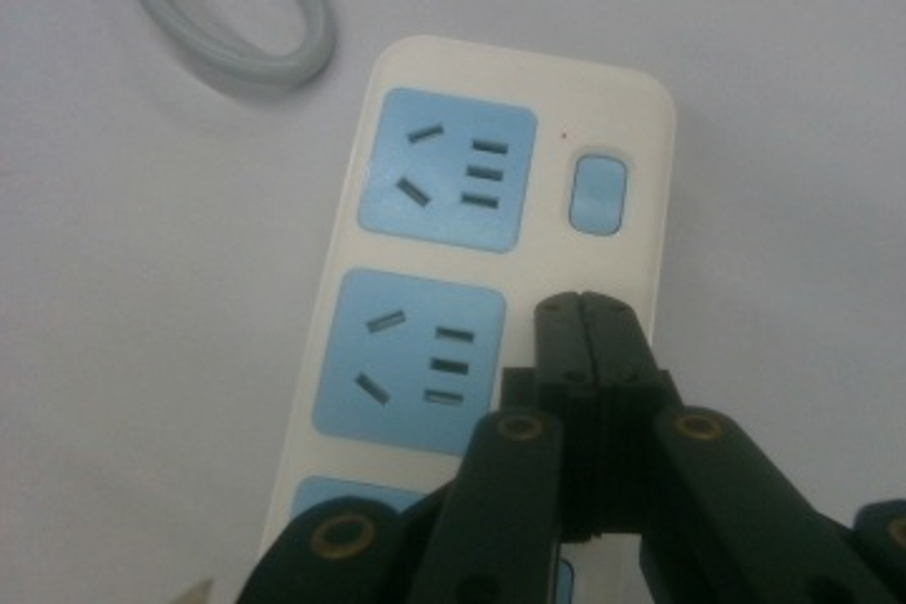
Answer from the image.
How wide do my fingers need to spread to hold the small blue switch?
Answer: 11 millimetres.
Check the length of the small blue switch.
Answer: 17 millimetres.
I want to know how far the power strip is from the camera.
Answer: 118 millimetres.
